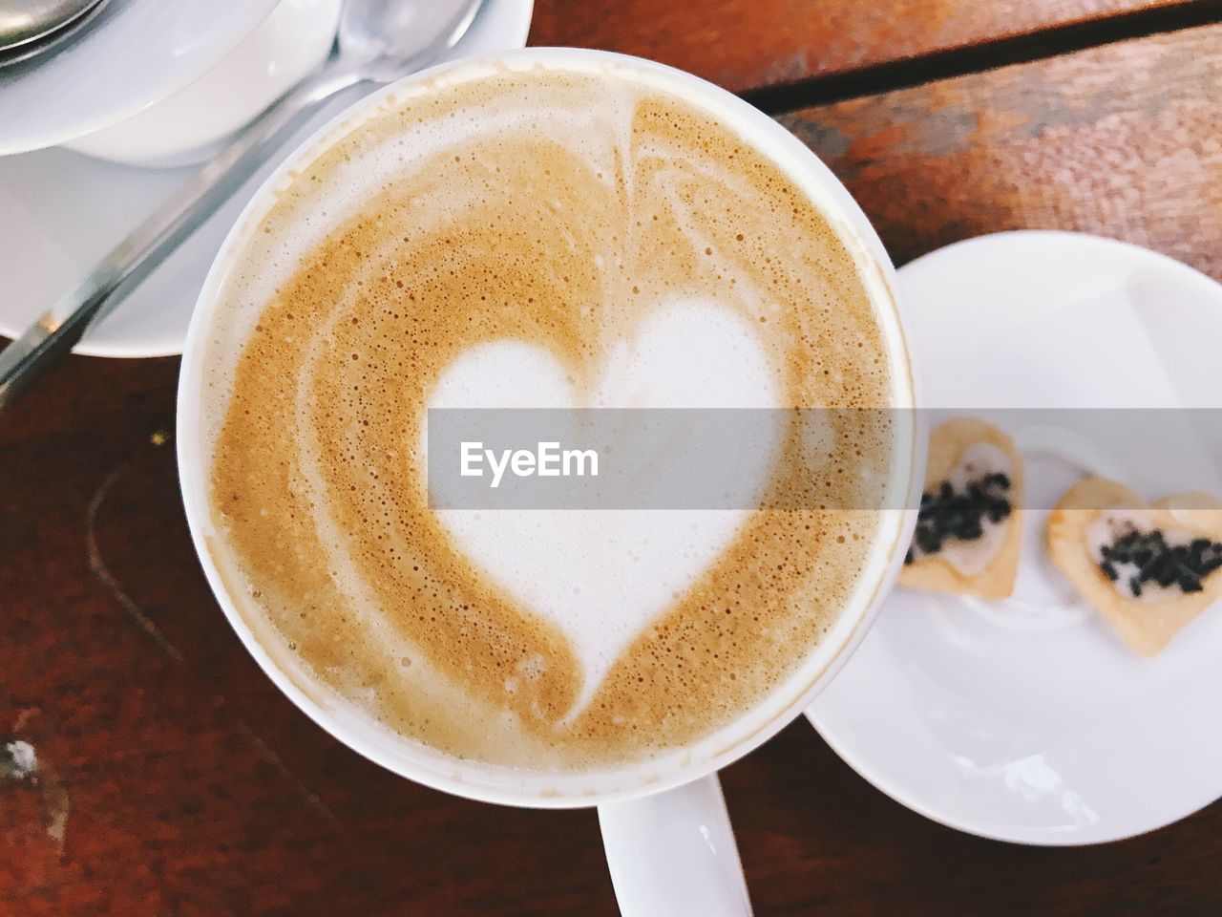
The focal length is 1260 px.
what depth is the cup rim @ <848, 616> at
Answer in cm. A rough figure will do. ~16 centimetres
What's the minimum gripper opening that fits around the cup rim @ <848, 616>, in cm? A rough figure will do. ~9 centimetres
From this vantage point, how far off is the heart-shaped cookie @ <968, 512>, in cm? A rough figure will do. ~21 centimetres
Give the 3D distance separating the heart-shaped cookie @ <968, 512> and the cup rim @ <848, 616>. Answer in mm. ~56 millimetres
